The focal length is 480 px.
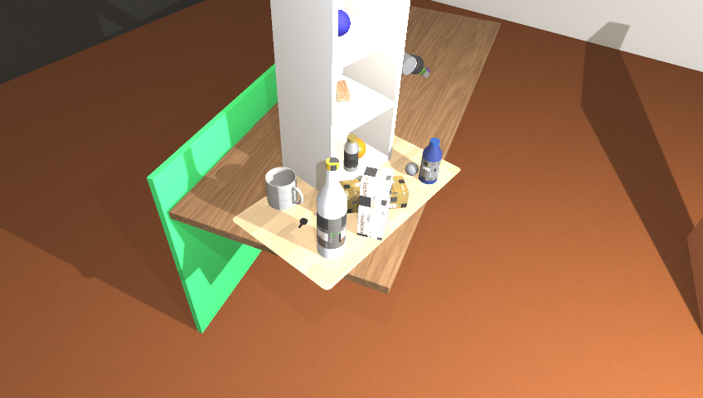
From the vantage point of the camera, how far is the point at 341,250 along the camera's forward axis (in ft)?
4.140

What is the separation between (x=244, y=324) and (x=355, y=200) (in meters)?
0.797

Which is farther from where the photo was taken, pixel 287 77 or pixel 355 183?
pixel 355 183

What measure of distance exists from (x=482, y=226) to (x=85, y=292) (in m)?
1.742

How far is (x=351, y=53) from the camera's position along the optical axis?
1191 millimetres

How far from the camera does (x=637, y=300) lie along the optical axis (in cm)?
199.6

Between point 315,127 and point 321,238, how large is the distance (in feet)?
1.015

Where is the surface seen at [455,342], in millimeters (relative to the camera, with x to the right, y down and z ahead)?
(396, 547, 1818)

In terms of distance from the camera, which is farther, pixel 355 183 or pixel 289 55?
pixel 355 183

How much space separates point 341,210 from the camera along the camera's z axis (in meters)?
1.156

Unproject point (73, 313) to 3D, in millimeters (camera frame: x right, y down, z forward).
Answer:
(-1073, 443, 1844)

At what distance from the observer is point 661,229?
231.0 cm

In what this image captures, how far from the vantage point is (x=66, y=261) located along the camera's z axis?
79.76 inches

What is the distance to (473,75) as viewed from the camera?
6.655 feet

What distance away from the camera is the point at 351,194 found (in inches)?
53.60

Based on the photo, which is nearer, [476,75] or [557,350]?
[557,350]

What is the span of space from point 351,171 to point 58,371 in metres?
1.251
